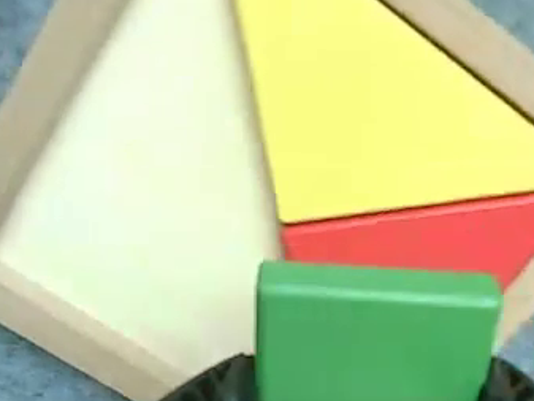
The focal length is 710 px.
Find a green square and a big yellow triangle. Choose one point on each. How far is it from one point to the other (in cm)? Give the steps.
Green square: at (373, 355), depth ~ 11.6 cm
Big yellow triangle: at (376, 124), depth ~ 14.7 cm
Gap across the image ~ 4.3 cm
Depth gap = 14.7 - 11.6 = 3.1 cm
Straight-line distance = sqrt(gap across the image**2 + depth gap**2) = sqrt(4.3**2 + 3.1**2) = 5.3 cm
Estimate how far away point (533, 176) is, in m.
0.150
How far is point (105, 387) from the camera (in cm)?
18.4
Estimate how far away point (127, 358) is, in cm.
17.2
